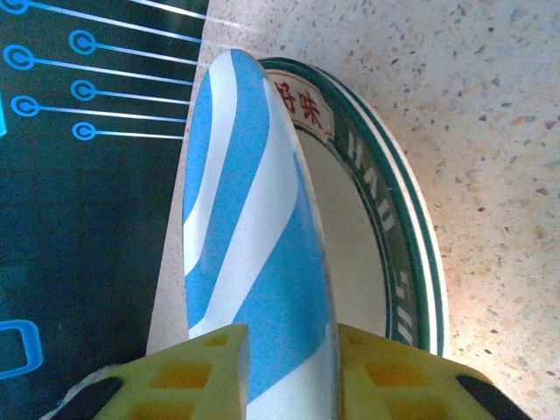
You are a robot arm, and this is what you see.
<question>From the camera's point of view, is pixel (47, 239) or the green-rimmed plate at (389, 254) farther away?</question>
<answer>pixel (47, 239)</answer>
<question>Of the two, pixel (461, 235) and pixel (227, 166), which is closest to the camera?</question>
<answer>pixel (461, 235)</answer>
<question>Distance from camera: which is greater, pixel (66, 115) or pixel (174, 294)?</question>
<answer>pixel (174, 294)</answer>
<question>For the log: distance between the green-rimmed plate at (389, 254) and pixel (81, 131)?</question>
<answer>28.6 centimeters</answer>
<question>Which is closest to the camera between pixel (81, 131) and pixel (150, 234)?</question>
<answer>pixel (81, 131)</answer>
